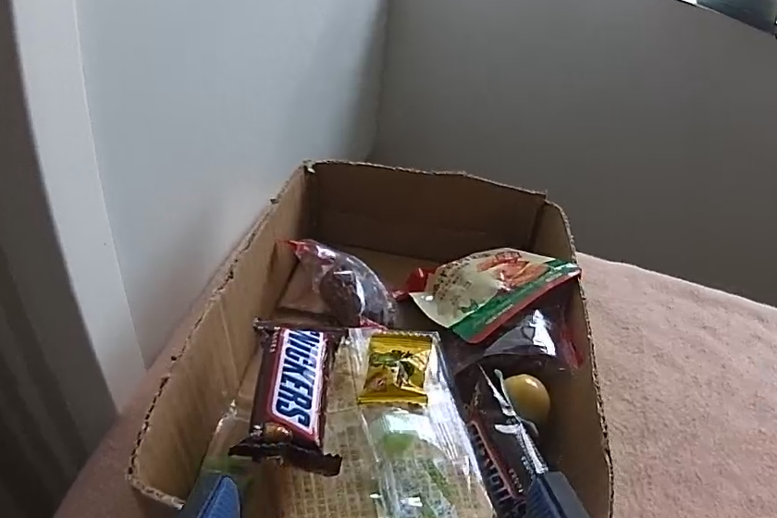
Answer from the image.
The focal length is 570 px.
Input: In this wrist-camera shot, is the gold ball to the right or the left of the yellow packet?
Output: right
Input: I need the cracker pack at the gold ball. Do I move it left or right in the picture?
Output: right
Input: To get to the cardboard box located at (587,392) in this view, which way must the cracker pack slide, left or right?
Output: right
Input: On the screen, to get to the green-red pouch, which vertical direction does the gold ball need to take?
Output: up
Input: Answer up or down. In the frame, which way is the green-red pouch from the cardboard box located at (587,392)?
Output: up
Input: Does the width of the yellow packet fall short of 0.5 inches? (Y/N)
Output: N
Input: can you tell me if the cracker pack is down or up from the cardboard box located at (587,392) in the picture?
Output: down
